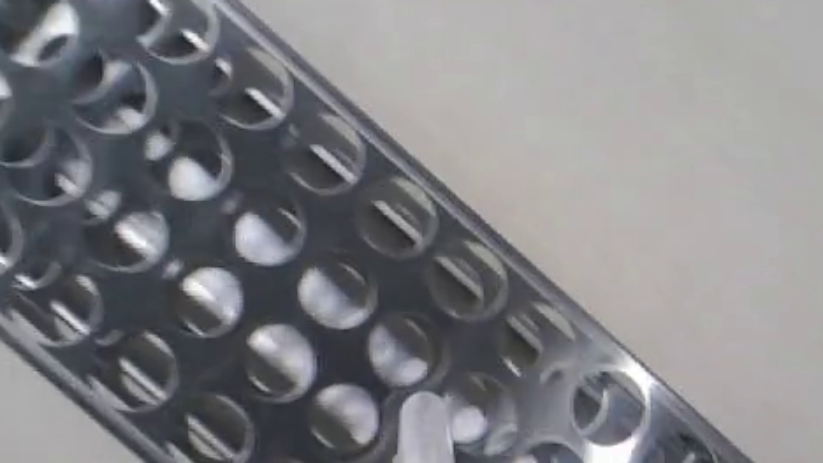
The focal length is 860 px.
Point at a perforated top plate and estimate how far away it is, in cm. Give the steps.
Position in the image: (118, 169)
Endpoints: (129, 444), (390, 139)
Apparent size = √((390 − 129)² + (444 − 139)²) = 401 px
Real size ≈ 10.8 cm
Depth = focal length × real size ÷ apparent size = 860 × 10.8 ÷ 401 = 23.2 cm
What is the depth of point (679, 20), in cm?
34.9
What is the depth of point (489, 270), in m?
0.243
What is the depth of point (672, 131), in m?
0.346
